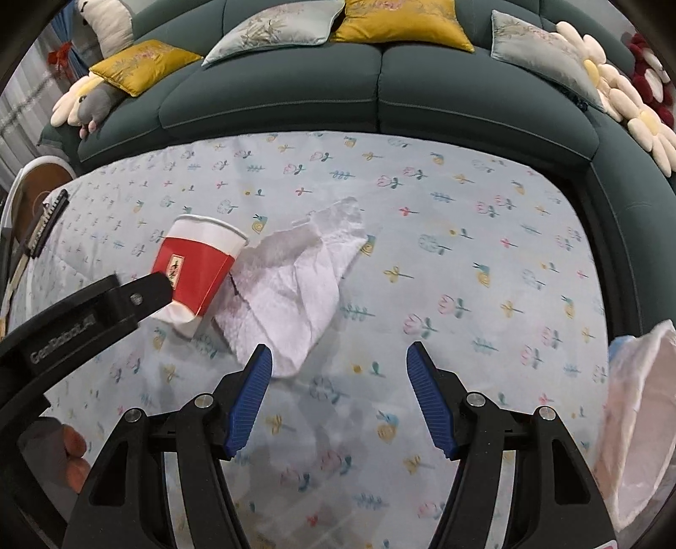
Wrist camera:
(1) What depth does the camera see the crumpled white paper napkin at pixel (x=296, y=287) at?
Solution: I'd say 19.4 centimeters.
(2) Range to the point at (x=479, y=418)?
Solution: It's roughly 6.6 centimeters from the lens.
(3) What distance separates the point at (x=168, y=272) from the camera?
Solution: Its depth is about 17.5 centimeters.
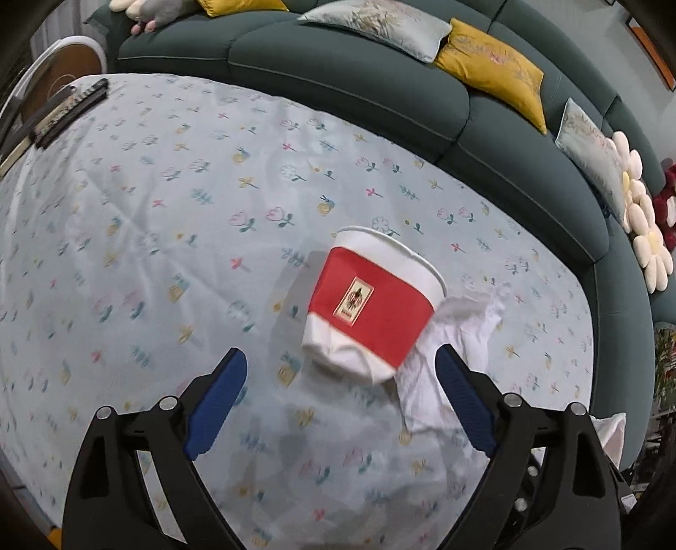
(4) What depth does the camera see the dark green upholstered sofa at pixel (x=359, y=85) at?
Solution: I'd say 52.3 centimeters.
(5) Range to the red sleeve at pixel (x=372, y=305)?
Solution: It's roughly 15.6 centimeters from the lens.
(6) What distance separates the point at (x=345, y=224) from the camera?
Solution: Its depth is about 21.6 centimeters.
